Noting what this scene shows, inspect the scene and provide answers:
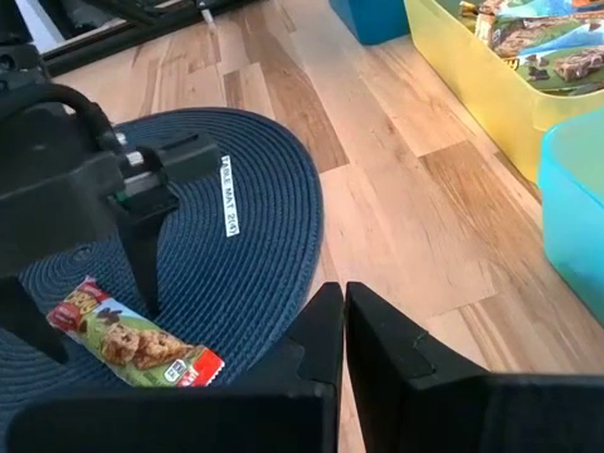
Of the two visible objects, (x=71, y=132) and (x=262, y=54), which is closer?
(x=71, y=132)

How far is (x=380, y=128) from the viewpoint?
1.077ft

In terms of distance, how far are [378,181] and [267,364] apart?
23.5 cm

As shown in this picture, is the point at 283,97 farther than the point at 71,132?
Yes

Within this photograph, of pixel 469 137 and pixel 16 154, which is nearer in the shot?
pixel 16 154

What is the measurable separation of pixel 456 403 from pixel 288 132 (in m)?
0.324

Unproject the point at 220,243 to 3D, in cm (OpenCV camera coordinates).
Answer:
(-5.5, 1.1, 28.6)

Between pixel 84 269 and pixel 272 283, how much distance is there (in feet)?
0.488

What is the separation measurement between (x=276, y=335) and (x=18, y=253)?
12.6 cm

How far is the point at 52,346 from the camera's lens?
231 mm

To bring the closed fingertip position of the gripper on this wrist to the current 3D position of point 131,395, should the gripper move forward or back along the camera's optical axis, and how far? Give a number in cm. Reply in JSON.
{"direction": "back", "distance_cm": 7.1}

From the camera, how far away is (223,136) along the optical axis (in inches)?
14.86

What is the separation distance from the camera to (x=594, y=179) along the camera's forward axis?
0.674 ft

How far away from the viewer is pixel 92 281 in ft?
0.950

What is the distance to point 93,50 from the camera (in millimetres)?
607

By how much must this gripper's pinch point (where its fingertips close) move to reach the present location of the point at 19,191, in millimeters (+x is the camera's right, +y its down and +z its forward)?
(-107, -31, 35)

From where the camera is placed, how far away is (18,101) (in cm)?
16.2

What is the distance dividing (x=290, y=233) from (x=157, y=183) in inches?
3.45

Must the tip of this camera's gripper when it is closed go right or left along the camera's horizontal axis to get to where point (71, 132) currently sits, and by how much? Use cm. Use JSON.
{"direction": "left", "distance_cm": 9.8}

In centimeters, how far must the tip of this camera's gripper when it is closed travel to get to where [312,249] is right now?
15.2

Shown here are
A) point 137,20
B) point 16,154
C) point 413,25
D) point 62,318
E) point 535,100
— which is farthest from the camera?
point 137,20

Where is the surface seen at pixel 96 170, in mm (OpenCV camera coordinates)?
(-76, -21, 155)

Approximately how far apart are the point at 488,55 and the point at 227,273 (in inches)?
7.94

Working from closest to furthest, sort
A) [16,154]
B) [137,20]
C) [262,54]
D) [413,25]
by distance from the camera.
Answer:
[16,154] < [413,25] < [262,54] < [137,20]

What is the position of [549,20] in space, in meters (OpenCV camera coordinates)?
(0.185, -0.154, 0.316)

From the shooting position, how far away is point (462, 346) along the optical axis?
19.8cm

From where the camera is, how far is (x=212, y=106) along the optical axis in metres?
0.426
